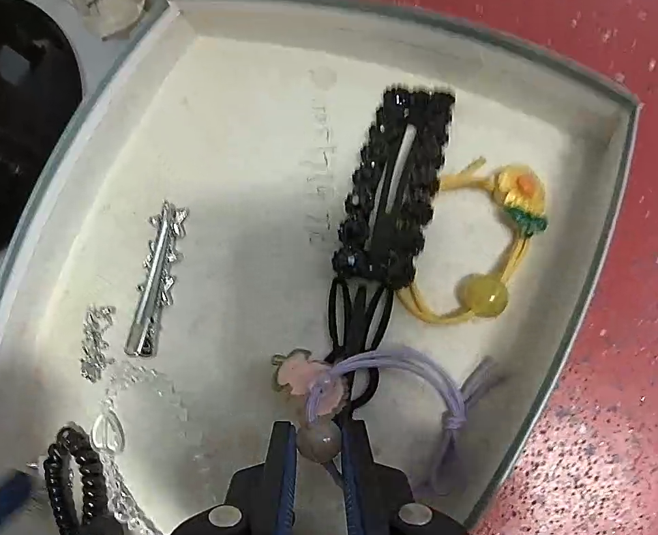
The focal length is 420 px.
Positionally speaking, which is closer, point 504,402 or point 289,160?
point 504,402

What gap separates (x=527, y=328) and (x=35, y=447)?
228 mm

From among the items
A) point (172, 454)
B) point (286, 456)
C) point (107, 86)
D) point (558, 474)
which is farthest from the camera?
point (107, 86)

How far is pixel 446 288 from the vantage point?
0.435ft

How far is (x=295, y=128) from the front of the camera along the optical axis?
16.2 centimetres

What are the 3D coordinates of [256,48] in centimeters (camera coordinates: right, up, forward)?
(-3.3, 10.6, 18.1)

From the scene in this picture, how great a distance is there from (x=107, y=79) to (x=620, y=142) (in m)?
0.21

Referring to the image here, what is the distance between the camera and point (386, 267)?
13.0 centimetres

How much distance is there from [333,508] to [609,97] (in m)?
0.16

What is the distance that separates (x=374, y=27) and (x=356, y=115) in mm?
37

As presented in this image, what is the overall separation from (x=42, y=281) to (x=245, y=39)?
0.506 feet

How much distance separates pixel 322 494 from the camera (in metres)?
0.12

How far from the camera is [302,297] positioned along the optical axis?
0.14 metres

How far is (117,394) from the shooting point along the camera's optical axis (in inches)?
6.06

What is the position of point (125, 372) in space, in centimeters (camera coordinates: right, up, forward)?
(-8.4, -4.1, 15.5)

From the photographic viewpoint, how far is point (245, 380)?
0.14 metres

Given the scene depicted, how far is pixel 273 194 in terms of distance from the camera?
156mm

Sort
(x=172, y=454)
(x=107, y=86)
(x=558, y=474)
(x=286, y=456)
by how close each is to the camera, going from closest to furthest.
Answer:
(x=286, y=456)
(x=558, y=474)
(x=172, y=454)
(x=107, y=86)

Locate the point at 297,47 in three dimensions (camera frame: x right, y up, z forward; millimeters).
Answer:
(-13, 102, 174)

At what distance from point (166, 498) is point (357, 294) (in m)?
0.11

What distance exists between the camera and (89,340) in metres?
0.17

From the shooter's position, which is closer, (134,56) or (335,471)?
(335,471)
